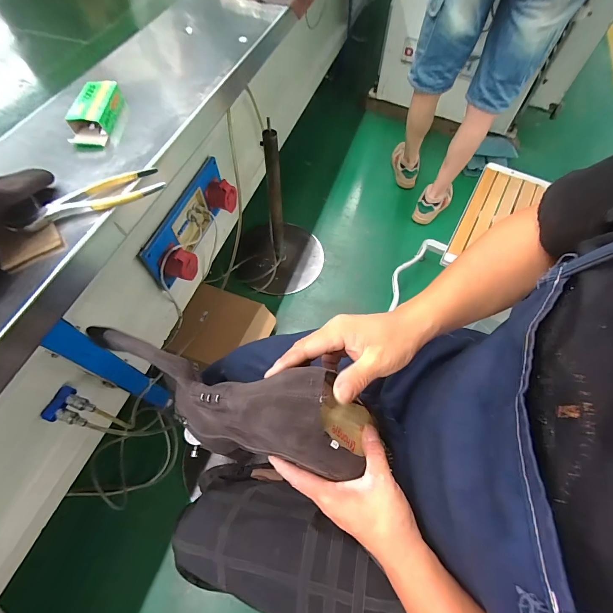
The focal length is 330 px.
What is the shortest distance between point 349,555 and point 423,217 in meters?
1.236

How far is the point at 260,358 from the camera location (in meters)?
0.532

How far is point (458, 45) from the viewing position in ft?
3.026

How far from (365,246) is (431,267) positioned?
0.276m

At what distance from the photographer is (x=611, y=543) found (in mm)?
160

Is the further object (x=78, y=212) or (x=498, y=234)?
(x=78, y=212)

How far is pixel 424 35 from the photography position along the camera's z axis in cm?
97.2

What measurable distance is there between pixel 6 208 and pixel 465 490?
0.564 metres

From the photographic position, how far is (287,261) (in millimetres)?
1283

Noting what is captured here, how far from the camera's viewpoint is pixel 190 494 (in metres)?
0.899

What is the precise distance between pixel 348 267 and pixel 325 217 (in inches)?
10.50

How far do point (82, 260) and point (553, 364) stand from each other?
0.558m

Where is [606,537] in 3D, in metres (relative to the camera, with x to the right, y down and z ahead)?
(0.152, 0.117, 0.162)

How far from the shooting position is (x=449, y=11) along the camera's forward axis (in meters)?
0.855

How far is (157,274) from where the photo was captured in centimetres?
79.3

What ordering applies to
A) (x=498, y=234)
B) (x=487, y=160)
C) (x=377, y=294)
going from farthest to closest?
1. (x=487, y=160)
2. (x=377, y=294)
3. (x=498, y=234)

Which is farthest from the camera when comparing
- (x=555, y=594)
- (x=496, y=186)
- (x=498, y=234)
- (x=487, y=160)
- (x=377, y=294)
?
(x=487, y=160)

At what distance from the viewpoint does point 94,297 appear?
0.803 metres

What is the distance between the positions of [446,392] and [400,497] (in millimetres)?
115

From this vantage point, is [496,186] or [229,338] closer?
[496,186]

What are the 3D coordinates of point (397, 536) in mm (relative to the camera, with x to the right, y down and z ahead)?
(84, 213, 299)

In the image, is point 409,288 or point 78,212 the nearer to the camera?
point 78,212

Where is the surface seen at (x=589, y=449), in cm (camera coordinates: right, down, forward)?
(16.4, 8.3, 18.7)
